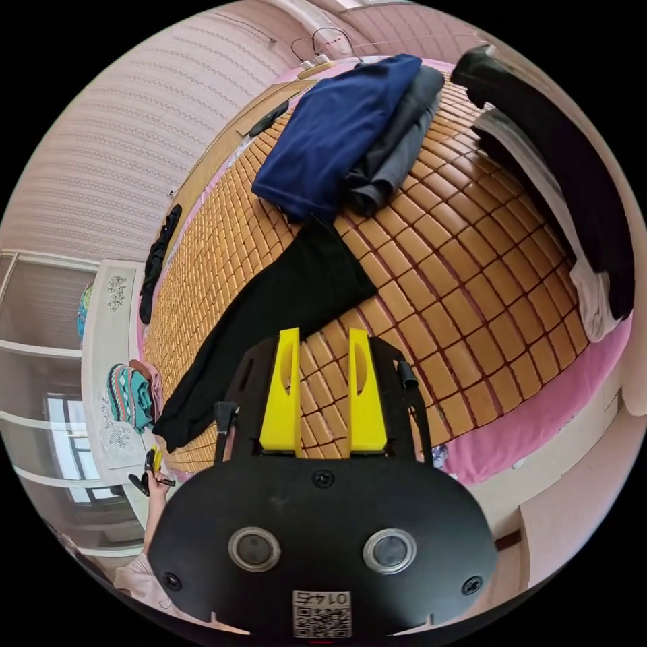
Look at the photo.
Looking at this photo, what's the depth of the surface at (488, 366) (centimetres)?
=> 12.6
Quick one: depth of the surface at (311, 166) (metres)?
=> 0.177
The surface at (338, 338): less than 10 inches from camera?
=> yep
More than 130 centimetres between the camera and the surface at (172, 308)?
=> nope
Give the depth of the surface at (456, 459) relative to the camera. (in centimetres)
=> 13.1
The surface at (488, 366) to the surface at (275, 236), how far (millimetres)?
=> 326
